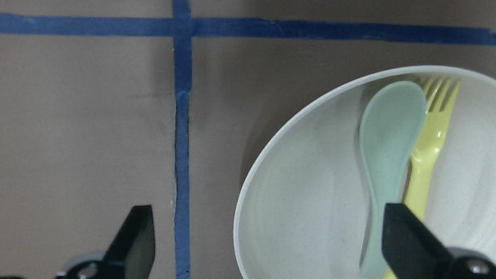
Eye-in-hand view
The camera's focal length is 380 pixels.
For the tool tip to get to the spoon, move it 73mm right, 28mm up and 65mm forward.
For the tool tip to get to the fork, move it 100mm right, 43mm up and 69mm forward.
